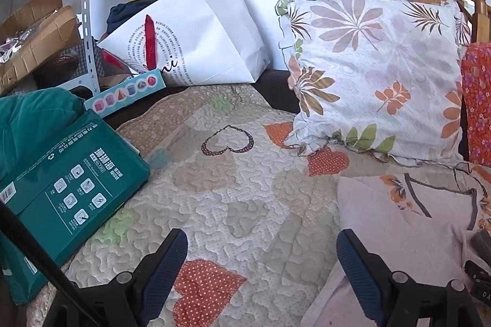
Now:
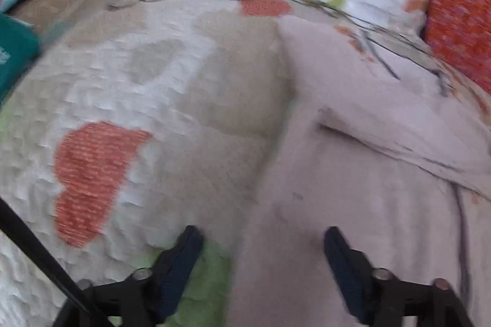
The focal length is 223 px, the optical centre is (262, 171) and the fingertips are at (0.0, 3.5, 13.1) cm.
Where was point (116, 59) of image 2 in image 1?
[216, 210]
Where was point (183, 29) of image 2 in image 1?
[265, 189]
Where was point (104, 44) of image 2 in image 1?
[204, 192]
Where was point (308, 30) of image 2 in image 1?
[360, 186]
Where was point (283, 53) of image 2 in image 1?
[338, 214]
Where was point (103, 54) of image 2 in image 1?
[205, 202]
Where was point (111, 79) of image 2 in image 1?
[213, 227]
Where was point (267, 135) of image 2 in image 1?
[319, 283]
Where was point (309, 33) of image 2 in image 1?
[360, 190]
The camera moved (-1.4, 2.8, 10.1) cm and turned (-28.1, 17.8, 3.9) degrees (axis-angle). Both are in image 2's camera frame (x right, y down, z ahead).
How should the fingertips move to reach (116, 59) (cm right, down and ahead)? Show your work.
In image 1: (216, 210)
Lens distortion: too large to triangulate
Depth ≈ 15.8 cm
Right of the camera ≈ -14.0 cm
Down from the camera ≈ -10.7 cm
From the fingertips = (right, down, depth) - fingertips = (-14.0, -10.7, 15.8) - (0.0, 3.5, 13.1) = (-14.0, -14.2, 2.7) cm
Would the fingertips close on that exact spot? no
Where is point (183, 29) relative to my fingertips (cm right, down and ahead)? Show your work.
In image 1: (265, 189)
Lens distortion: too large to triangulate
Depth ≈ 19.7 cm
Right of the camera ≈ -8.7 cm
Down from the camera ≈ -15.6 cm
From the fingertips = (right, down, depth) - fingertips = (-8.7, -15.6, 19.7) - (0.0, 3.5, 13.1) = (-8.7, -19.1, 6.6) cm
Would the fingertips close on that exact spot? no
